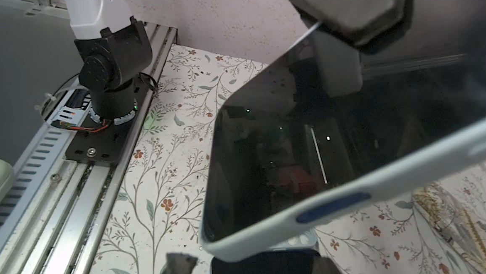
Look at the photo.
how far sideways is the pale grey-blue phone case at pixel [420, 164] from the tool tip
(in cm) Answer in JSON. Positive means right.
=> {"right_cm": 3.7}
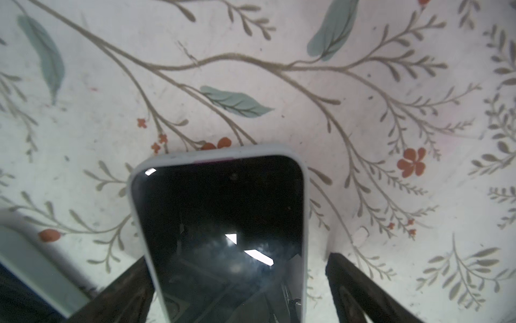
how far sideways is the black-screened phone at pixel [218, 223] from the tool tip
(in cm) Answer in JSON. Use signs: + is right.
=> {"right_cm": -1.0}
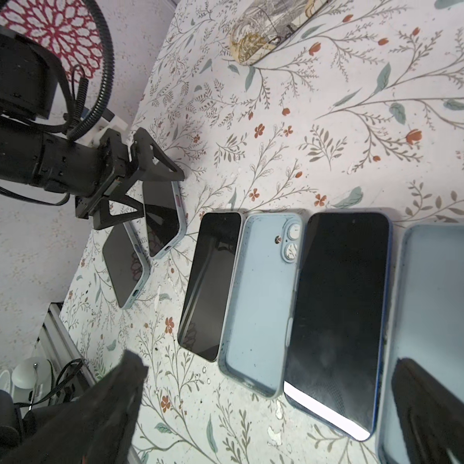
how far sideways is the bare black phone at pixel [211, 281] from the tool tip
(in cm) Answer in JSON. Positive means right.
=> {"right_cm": -6.2}
